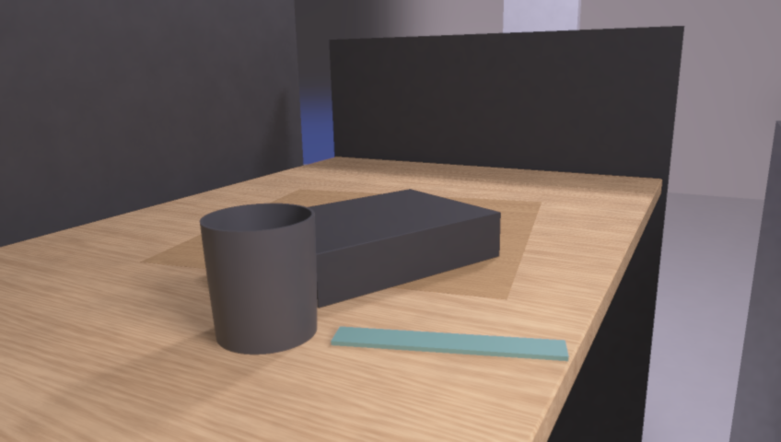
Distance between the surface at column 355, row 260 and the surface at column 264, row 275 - 136 mm
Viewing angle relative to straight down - 75 deg
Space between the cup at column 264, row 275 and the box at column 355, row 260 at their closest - 15 mm
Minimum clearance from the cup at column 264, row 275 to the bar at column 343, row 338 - 20 mm
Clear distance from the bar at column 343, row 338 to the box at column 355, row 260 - 54 mm
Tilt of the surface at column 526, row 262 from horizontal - 0 deg
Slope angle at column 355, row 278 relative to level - 90 deg
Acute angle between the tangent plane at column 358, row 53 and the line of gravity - 0 deg
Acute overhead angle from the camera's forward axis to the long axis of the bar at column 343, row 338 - 79 deg
